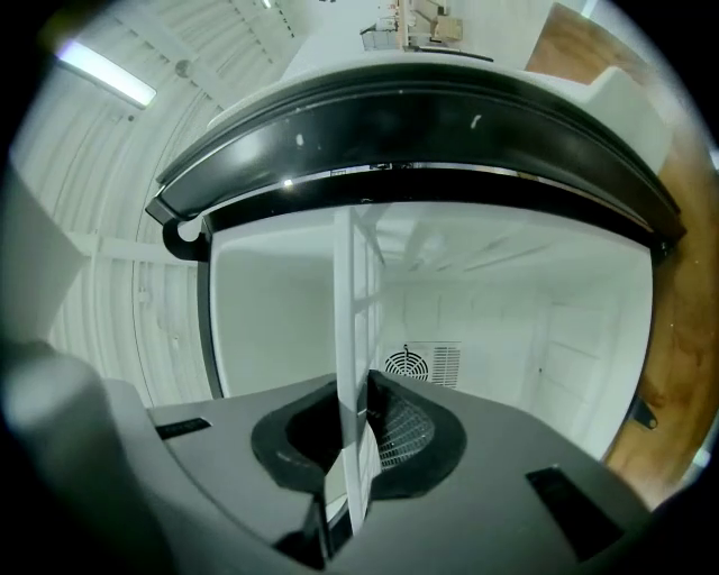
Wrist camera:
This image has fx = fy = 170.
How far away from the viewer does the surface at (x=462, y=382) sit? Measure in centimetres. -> 26.6
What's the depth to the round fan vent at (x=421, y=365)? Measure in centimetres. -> 28.2
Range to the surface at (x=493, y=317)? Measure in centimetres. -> 25.5
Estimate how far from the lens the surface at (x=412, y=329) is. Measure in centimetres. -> 28.6
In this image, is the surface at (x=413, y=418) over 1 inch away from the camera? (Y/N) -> Y
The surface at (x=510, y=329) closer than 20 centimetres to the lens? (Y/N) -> N
